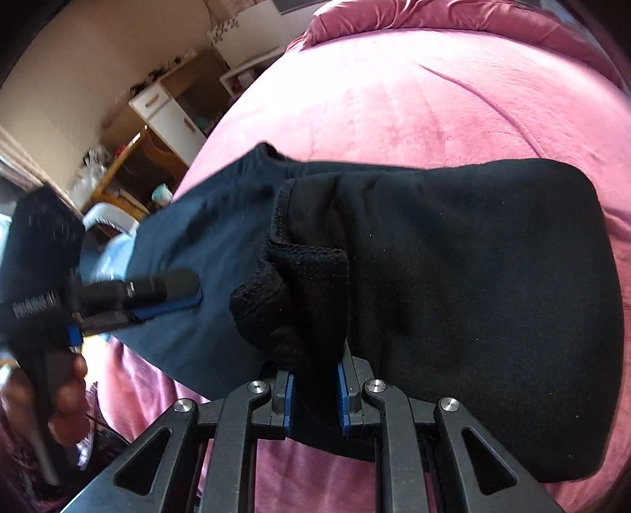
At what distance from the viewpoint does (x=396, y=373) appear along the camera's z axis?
11.1 cm

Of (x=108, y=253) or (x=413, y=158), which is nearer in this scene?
(x=413, y=158)

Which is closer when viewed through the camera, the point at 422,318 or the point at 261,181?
the point at 422,318

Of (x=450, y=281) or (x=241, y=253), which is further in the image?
(x=241, y=253)

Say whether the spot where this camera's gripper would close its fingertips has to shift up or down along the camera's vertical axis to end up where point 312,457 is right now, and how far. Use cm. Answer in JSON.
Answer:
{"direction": "down", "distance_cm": 8.2}

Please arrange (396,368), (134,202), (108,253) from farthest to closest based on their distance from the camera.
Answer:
1. (134,202)
2. (108,253)
3. (396,368)

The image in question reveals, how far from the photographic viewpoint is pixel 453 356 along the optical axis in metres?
0.104

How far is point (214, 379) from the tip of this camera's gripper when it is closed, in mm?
82

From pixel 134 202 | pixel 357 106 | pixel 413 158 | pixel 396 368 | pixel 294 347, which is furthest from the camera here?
pixel 134 202

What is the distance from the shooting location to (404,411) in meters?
0.062

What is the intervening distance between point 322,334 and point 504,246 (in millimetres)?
116

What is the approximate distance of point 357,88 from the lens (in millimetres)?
281

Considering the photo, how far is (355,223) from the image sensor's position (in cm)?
14.7

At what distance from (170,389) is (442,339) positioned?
0.234 metres

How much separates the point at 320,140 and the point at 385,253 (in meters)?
0.179

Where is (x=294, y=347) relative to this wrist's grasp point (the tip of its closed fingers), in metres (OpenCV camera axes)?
(-0.008, -0.009, -0.041)

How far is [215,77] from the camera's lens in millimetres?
1300

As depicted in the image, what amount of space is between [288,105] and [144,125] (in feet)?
3.869

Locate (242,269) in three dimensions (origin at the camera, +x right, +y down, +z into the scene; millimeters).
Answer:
(-55, -4, 183)

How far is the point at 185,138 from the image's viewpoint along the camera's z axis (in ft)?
3.800

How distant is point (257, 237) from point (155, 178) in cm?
143.4

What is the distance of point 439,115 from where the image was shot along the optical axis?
0.635 feet

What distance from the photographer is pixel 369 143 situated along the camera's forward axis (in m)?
0.210

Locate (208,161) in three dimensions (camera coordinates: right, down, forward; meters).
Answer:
(-0.179, -0.194, 0.354)

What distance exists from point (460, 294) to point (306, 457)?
5.44 inches

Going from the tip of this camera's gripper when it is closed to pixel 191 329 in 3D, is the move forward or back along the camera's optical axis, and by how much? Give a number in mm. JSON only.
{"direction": "forward", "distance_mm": 46}

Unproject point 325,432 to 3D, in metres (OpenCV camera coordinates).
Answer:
(0.007, 0.087, 0.113)
